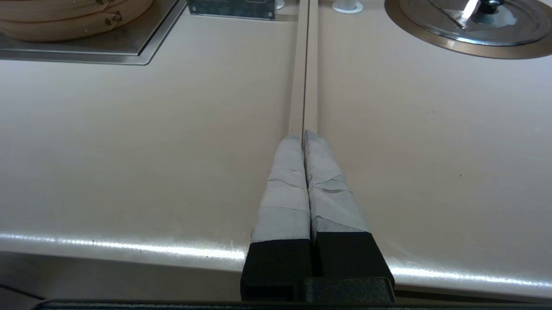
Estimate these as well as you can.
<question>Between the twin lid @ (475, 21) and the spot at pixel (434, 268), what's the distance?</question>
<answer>about 44.9 centimeters</answer>
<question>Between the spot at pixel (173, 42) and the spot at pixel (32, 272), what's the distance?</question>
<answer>about 34.3 centimeters</answer>
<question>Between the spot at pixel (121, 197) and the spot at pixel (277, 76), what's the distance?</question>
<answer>about 23.7 centimeters</answer>
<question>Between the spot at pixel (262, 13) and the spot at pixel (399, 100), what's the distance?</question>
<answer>about 27.5 centimeters</answer>
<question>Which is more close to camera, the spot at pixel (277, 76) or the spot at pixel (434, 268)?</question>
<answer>the spot at pixel (434, 268)</answer>
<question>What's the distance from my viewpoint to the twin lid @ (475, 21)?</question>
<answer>about 46.4 centimeters</answer>
